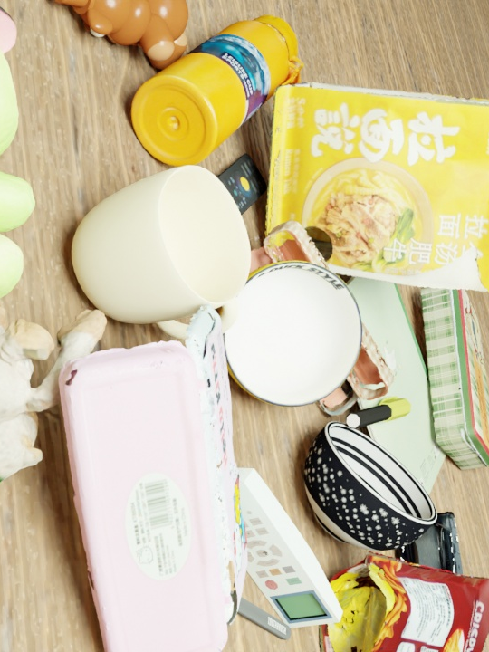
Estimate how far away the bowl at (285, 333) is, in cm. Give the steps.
Edge pixels: (293, 261), (293, 406)
Actual size across the line of sight ~ 11.9 cm
Apparent size = 406 - 261 = 145 px
Focal length ~ 830 px
Distance = focal length * actual size / apparent size = 830 * 11.9 / 145 = 68.1 cm
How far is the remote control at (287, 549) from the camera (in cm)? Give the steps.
Edge pixels: (238, 471), (338, 622)
Actual size across the line of sight ~ 13.4 cm
Apparent size = sqrt((338 - 238)**2 + (622 - 471)**2) = 181 px
Distance = focal length * actual size / apparent size = 830 * 13.4 / 181 = 61.4 cm
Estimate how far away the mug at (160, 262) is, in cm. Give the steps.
Edge pixels: (91, 303), (233, 199)
Actual size across the line of sight ~ 12.2 cm
Apparent size = sqrt((233 - 91)**2 + (303 - 199)**2) = 176 px
Distance = focal length * actual size / apparent size = 830 * 12.2 / 176 = 57.5 cm
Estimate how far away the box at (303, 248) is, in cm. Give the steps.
Edge pixels: (279, 224), (369, 399)
Actual size across the line of sight ~ 17.6 cm
Apparent size = sqrt((369 - 279)**2 + (399 - 224)**2) = 197 px
Distance = focal length * actual size / apparent size = 830 * 17.6 / 197 = 74.2 cm
